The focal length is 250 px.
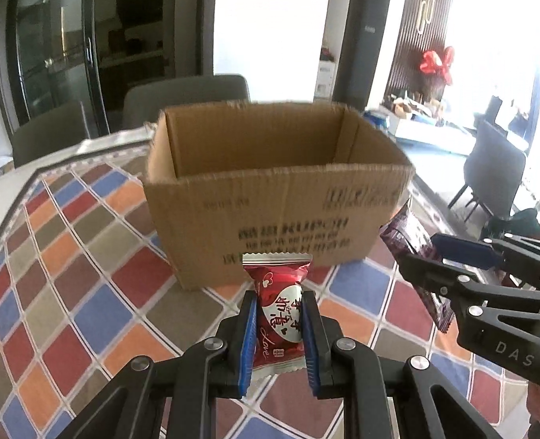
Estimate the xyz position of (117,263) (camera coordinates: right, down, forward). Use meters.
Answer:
(-0.201, 0.055, 0.273)

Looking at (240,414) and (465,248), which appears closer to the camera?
(465,248)

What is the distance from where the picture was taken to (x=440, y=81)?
1.837m

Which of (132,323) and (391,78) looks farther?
(391,78)

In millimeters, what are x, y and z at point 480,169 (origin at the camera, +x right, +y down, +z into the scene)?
(1177, -311, 971)

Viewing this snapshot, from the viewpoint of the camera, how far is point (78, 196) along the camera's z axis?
0.366 metres

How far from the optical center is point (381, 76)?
2108mm

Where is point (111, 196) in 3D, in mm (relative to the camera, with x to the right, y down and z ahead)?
(-283, -46, 368)

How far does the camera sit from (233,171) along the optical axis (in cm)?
32.6

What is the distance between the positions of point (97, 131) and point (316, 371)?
1792 millimetres

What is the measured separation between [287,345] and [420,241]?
0.119m

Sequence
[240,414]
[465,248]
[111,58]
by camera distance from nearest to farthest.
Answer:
1. [465,248]
2. [240,414]
3. [111,58]

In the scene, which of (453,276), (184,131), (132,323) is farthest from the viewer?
(184,131)

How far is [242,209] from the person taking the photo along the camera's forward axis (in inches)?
7.22

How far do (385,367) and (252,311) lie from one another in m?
0.057

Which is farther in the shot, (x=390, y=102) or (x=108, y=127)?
(x=390, y=102)

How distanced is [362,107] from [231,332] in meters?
3.267

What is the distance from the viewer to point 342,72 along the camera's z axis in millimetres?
2934

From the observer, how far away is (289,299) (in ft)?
0.349

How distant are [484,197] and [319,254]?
4.565 ft

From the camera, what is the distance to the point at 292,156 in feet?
1.083

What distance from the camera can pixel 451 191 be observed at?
1830 millimetres

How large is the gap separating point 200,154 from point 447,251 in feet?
0.935
